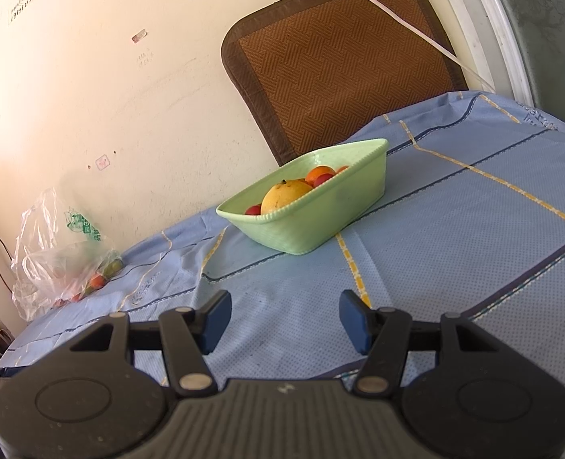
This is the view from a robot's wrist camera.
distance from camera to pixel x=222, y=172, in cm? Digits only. 54.2
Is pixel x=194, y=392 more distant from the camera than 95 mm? No.
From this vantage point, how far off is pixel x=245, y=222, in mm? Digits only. 274
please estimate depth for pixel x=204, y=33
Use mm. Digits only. 430
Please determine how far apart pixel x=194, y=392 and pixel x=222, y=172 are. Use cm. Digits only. 51.5
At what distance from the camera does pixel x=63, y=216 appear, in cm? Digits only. 53.3
